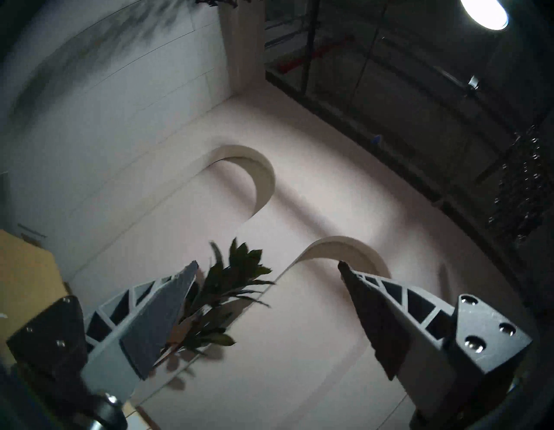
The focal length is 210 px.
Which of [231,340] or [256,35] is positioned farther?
[256,35]

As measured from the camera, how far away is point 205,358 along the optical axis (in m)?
1.47

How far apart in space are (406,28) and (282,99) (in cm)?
189.7

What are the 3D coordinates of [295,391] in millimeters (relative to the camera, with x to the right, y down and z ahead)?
(179, 1302, 1378)

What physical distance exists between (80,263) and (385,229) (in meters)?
2.72

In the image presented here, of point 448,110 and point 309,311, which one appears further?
point 448,110

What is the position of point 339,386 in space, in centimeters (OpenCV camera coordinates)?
(46.2, 116.4, 124.5)

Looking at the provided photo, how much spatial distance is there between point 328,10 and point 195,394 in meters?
5.10

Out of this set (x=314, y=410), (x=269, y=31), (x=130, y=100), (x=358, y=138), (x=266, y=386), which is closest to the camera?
(x=314, y=410)

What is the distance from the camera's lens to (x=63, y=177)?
1.45 metres

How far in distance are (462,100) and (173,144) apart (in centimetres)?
366.7

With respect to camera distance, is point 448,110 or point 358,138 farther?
point 448,110

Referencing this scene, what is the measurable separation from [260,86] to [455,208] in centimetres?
243.6

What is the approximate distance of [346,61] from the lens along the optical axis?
323.4cm

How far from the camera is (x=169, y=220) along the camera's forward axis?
6.202 feet

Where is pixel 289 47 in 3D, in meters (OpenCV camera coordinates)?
(0.302, -2.757, 3.195)

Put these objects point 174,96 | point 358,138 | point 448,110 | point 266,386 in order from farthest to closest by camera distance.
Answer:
point 448,110, point 358,138, point 174,96, point 266,386

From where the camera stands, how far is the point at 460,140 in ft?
8.50

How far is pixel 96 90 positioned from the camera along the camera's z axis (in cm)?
123.3

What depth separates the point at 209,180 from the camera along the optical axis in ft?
6.80

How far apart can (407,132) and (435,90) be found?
82.8 cm

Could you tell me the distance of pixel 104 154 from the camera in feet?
5.32

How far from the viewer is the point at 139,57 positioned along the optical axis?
4.263 feet
